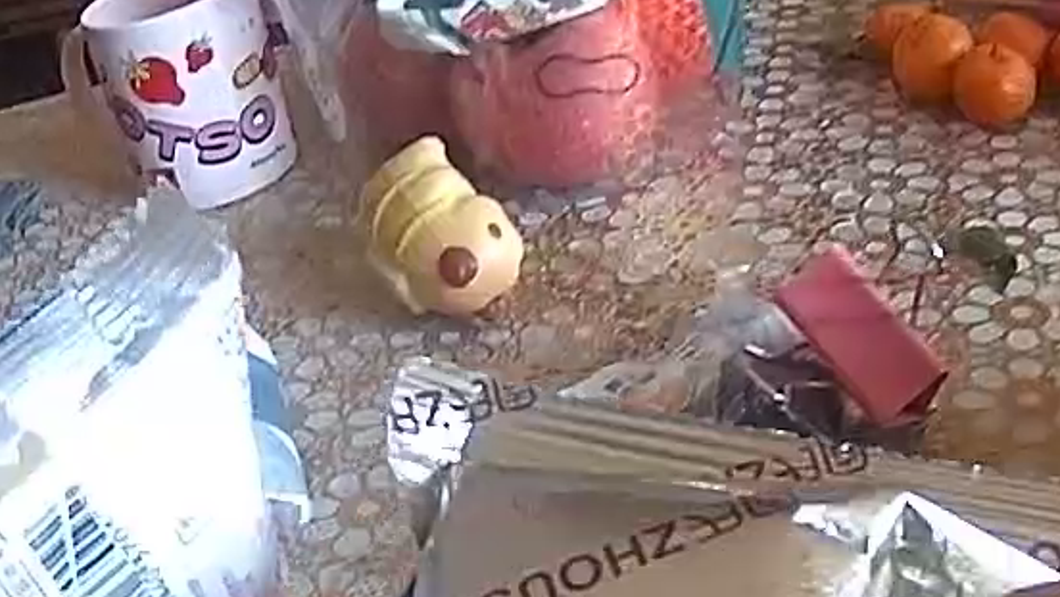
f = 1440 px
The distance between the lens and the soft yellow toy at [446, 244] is 48cm.
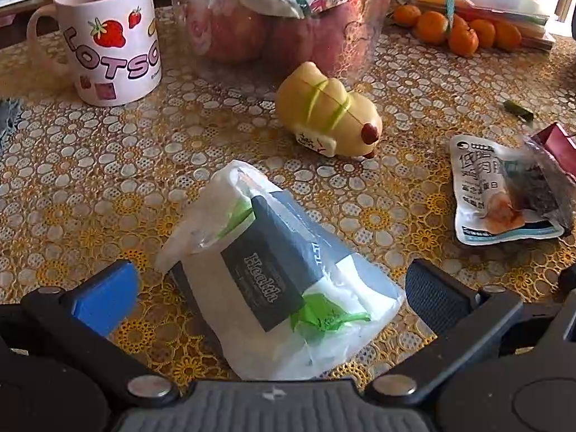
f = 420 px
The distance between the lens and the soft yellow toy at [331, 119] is 26cm.
